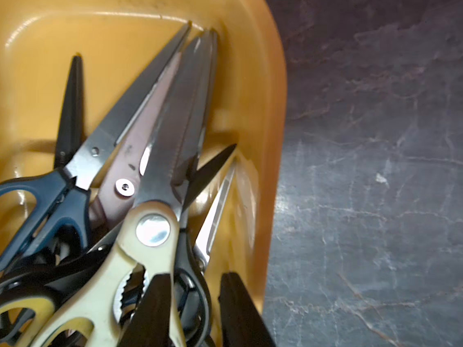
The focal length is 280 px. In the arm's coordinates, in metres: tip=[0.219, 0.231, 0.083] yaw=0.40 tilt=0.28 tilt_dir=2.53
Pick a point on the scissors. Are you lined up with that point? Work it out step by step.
Scissors: pixel (58, 188)
Spot straight below the gripper: (208, 215)
Gap right in the image ≈ -0.078 m
Gap up in the image ≈ 0.013 m
Image right, in the arm's axes = (cos(yaw), sin(yaw)) = (cos(0.40), sin(0.40)) = (0.921, 0.389)
Image up, in the arm's axes = (-sin(yaw), cos(yaw)) = (-0.389, 0.921)
Move = gap right × image right + gap up × image up = -0.078 × (0.921, 0.389) + 0.013 × (-0.389, 0.921) = (-0.077, -0.018) m
Target = tip + move = (0.219, 0.231) + (-0.077, -0.018) = (0.142, 0.213) m
Length of the move = √((-0.077)² + (-0.018)²) = 0.079 m
Lined up (within 0.02 m)? 0.079 ≥ 0.02, so no
